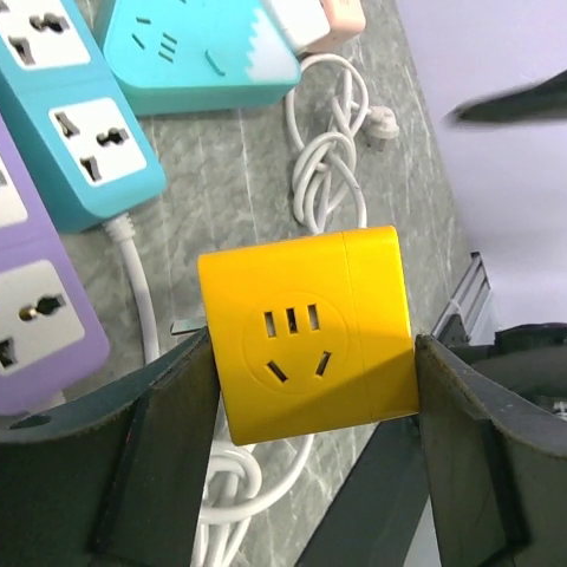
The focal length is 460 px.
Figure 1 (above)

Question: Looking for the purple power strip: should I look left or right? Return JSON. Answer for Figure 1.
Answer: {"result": "left"}

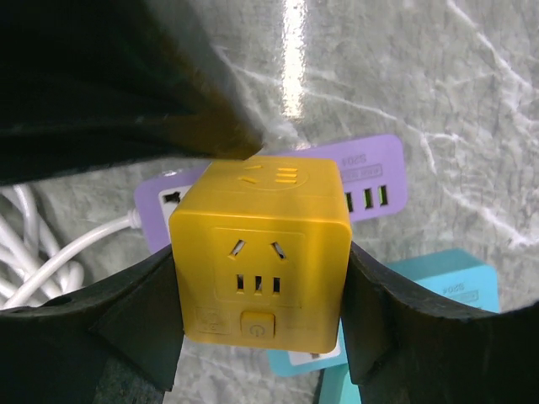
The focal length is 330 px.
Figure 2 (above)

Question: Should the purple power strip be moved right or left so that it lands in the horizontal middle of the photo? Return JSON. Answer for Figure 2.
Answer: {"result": "left"}

